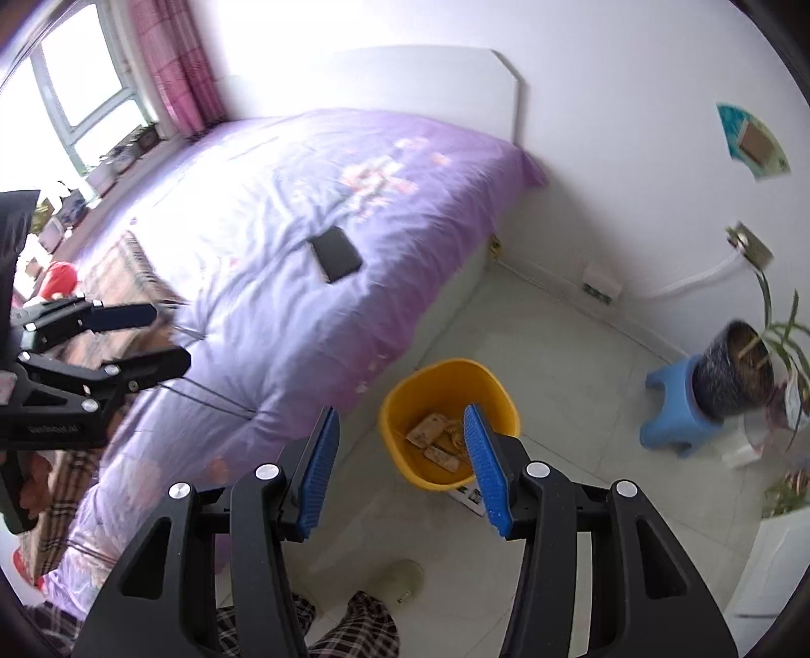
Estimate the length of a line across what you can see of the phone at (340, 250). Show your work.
Real size ≈ 7.5 cm
Edge pixels: (318, 262), (353, 244)
Size in pixels = √((353 - 318)² + (262 - 244)²) = 39 px
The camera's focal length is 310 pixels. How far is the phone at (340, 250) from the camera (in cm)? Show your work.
Distance = focal length × real size / size in pixels = 310 × 7.5 / 39 = 59.6 cm
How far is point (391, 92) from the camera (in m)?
0.805
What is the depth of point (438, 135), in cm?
74.9
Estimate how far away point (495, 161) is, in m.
0.665
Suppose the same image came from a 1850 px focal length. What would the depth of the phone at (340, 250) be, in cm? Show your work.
Distance = focal length × real size / size in pixels = 1850 × 7.5 / 39 = 355.8 cm
